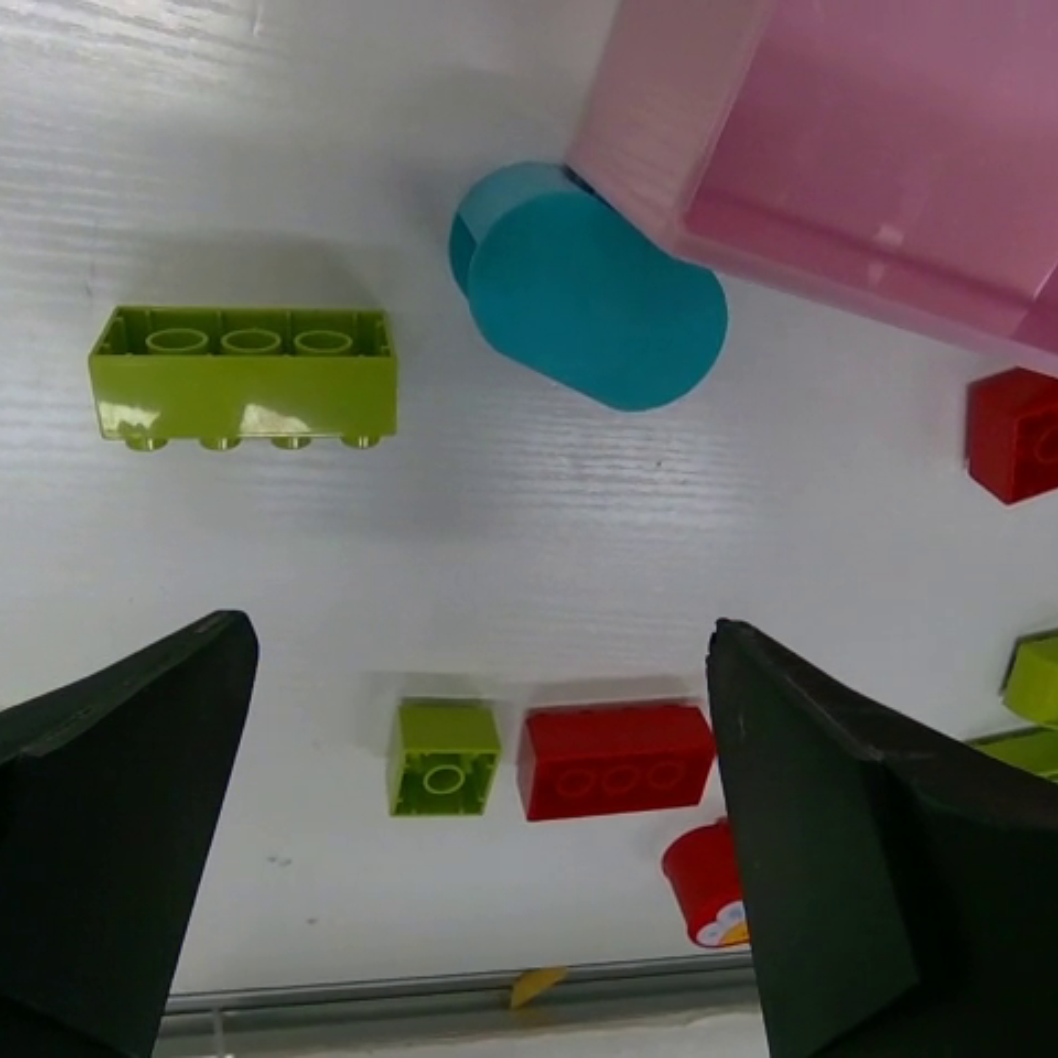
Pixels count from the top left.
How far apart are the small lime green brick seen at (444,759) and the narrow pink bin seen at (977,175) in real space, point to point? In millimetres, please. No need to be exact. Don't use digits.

two hundred twenty-three millimetres

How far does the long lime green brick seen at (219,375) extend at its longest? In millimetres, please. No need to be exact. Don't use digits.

sixty-three millimetres

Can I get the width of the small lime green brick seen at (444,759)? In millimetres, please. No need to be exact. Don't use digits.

thirty-four millimetres

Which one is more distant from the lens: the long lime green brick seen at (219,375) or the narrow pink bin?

the narrow pink bin

